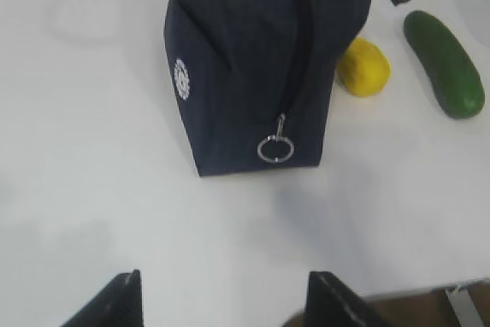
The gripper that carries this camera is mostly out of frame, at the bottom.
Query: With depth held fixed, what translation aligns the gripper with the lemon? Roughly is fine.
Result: 14 cm right; 4 cm up
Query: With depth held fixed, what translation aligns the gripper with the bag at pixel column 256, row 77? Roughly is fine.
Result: 2 cm right; 5 cm up
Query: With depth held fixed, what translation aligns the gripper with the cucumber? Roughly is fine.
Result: 23 cm right; 4 cm up
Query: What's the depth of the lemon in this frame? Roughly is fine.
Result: about 42 cm
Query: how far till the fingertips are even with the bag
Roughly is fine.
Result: about 19 cm
